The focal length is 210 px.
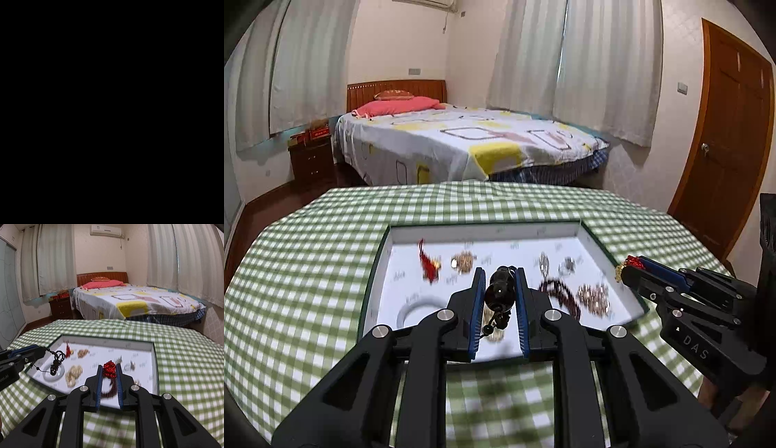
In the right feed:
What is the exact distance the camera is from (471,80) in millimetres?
2166

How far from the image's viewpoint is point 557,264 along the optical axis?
0.312m

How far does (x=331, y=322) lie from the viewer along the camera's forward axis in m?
0.174

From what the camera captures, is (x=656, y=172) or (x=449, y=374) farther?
(x=656, y=172)

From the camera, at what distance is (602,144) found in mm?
1462

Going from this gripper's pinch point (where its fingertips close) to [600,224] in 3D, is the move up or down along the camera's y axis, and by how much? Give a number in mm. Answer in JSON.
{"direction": "up", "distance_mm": 30}

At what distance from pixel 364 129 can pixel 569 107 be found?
1.596m

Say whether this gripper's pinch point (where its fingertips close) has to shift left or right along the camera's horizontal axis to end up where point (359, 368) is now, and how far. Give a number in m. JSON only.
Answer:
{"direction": "left", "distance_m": 0.045}

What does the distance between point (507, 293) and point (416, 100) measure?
2.330 m

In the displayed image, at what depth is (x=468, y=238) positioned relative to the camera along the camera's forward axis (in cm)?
33.3

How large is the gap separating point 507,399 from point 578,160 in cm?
123.6

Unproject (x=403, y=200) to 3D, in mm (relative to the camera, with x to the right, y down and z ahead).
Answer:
(-206, -46, 417)

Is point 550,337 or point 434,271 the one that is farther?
point 434,271

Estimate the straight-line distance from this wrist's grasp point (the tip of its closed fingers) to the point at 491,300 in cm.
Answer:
2.6

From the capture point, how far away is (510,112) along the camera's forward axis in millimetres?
1913

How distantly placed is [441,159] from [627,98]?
150.5 cm

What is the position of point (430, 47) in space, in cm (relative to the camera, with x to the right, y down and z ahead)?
(-91.6, -228.2, 195.9)

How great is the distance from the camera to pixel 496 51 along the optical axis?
5.904ft

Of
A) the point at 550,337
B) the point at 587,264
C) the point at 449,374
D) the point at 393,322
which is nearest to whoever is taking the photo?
the point at 550,337

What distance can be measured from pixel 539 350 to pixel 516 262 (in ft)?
0.821

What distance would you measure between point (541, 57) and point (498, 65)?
0.509m

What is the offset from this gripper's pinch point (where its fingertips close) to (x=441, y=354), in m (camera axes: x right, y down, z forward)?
(-0.018, 0.007, -0.074)

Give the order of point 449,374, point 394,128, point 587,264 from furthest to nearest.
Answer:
point 394,128 > point 587,264 > point 449,374

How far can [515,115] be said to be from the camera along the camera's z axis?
177.9cm

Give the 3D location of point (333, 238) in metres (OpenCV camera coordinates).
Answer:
(-0.299, 0.028, 0.295)

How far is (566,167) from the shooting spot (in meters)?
1.058

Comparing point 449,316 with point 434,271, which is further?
point 434,271
